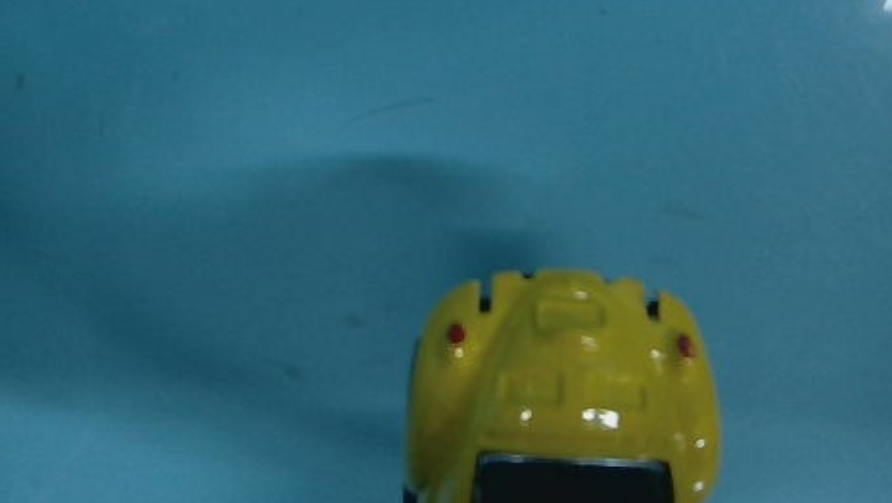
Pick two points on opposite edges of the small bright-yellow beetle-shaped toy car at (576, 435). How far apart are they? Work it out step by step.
Actual size: about 4.3 cm
Opposite edges: (409, 435), (718, 435)
Apparent size = 718 - 409 = 309 px
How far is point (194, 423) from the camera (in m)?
0.195
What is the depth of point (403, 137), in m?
0.172
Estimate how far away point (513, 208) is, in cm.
17.6
